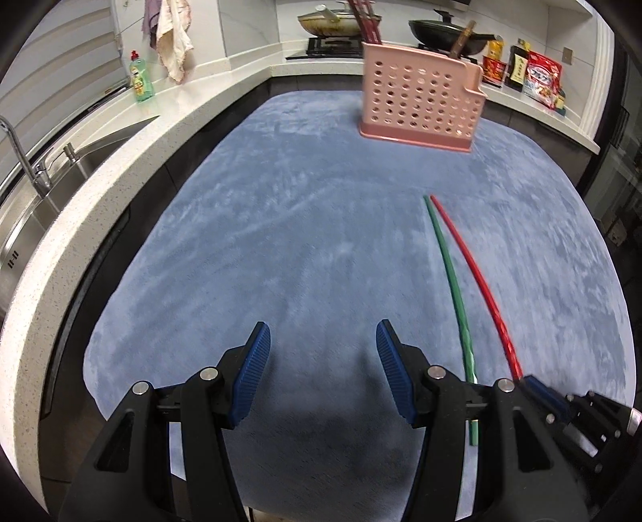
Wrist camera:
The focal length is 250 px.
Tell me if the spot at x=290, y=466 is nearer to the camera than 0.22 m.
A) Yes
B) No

A)

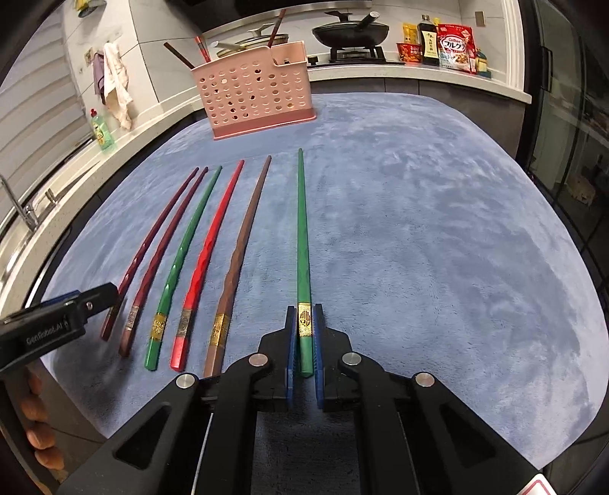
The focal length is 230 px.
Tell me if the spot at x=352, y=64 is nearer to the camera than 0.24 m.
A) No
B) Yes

A)

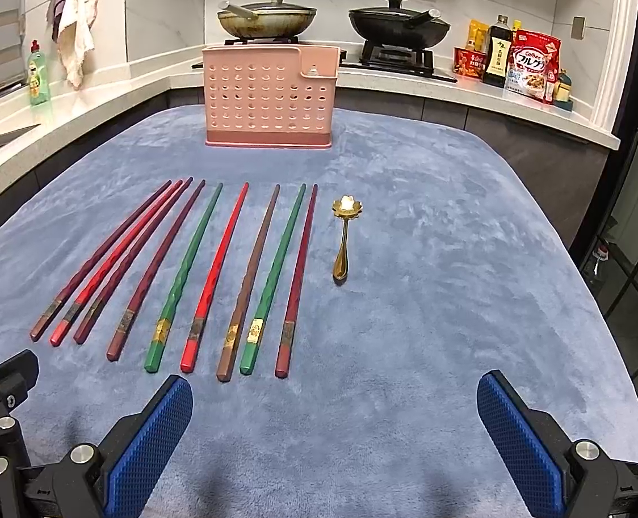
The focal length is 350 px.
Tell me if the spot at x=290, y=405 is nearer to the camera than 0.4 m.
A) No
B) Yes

B)

